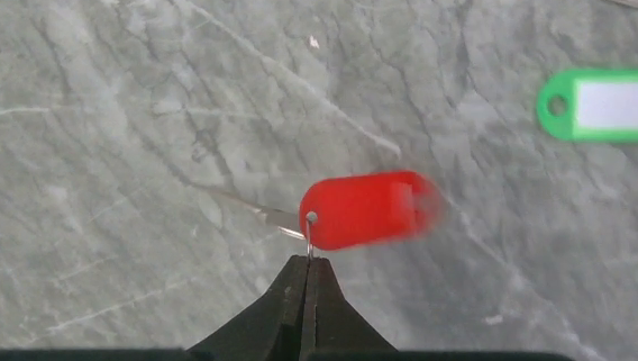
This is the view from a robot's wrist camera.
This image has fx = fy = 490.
<question>If I'm looking through this camera, how far away is pixel 91,181 in centimeters? Format: JSON</question>
<answer>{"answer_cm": 19.4}</answer>
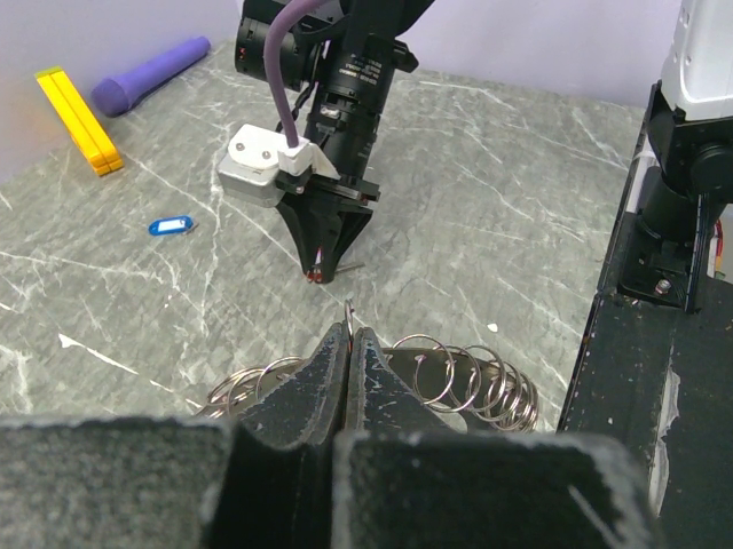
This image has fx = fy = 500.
<question>If I'm looking through this camera, how far away is pixel 0,363 in centimeters? Format: JSON</question>
<answer>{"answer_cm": 44.5}</answer>
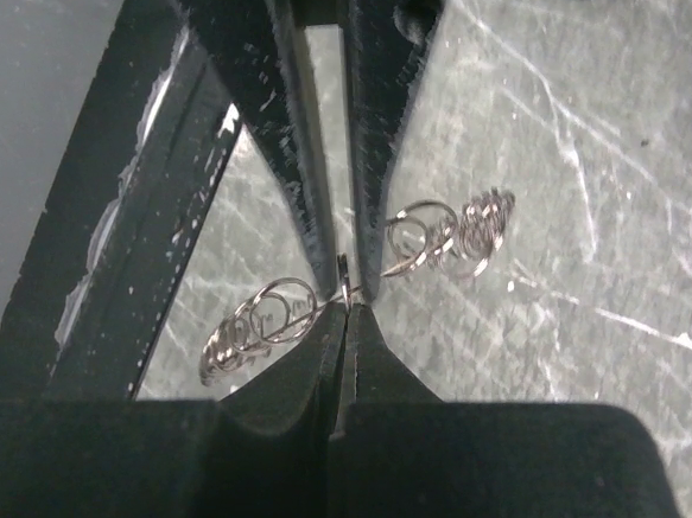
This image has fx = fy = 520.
<question>If I'm looking through this camera, how far away is pixel 124,154 in centimeters? Format: JSON</question>
<answer>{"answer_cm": 41.4}</answer>
